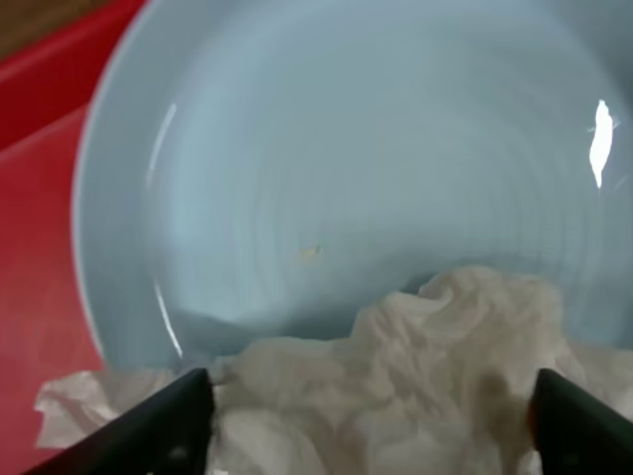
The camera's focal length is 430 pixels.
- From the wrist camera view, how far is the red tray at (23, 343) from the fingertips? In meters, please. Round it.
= 0.12
